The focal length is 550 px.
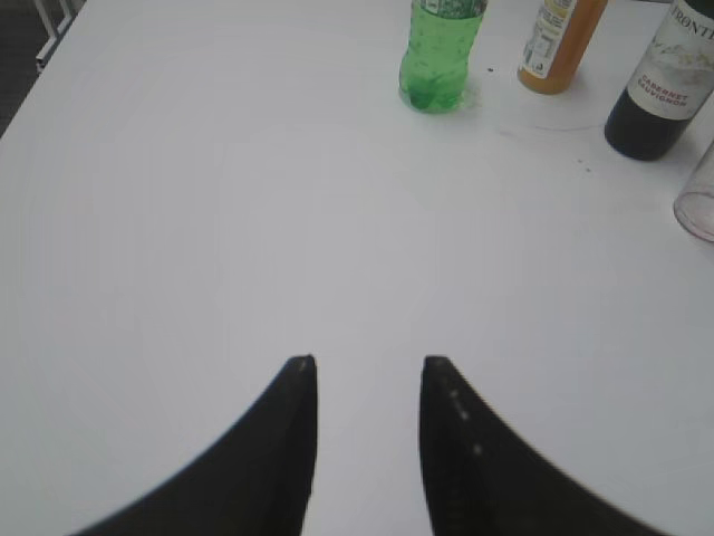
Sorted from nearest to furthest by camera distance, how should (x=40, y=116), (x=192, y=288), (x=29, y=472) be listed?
(x=29, y=472) → (x=192, y=288) → (x=40, y=116)

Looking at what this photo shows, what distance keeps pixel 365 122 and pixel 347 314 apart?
195mm

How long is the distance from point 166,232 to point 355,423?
0.601ft

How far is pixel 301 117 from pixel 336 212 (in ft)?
0.369

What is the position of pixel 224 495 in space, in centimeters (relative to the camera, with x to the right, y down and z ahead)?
(-1.7, 3.0, 6.9)

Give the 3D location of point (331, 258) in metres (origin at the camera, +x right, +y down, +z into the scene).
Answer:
(-0.019, 0.004, 0.371)

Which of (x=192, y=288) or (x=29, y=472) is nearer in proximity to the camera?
(x=29, y=472)

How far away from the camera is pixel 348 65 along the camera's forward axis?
0.520 meters

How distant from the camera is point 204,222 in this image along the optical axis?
15.03 inches

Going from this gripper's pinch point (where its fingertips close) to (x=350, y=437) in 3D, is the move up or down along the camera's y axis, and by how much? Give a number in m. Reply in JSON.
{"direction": "down", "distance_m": 0.066}

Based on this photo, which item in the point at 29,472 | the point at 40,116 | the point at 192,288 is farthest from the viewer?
the point at 40,116

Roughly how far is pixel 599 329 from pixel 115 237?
32.1cm

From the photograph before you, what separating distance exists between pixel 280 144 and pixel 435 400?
0.369 m

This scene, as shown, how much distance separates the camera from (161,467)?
0.908 ft

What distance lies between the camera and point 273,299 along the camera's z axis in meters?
0.346

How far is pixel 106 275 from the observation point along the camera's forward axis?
1.140 ft

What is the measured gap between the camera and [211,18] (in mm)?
554

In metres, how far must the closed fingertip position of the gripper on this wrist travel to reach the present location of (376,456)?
0.185

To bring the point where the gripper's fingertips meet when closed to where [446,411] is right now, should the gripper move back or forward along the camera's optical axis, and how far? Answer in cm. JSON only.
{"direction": "back", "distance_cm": 2.8}

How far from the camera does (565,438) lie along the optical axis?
304 mm

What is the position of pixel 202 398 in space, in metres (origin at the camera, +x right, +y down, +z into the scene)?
(-0.087, 0.080, 0.301)

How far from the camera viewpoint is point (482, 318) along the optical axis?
0.349 metres

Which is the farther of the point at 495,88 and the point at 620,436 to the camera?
the point at 495,88

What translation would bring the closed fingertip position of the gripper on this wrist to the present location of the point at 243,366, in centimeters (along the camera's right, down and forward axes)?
(-6.9, 3.3, 19.5)

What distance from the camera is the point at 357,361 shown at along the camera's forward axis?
32.3 cm

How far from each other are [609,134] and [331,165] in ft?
0.769
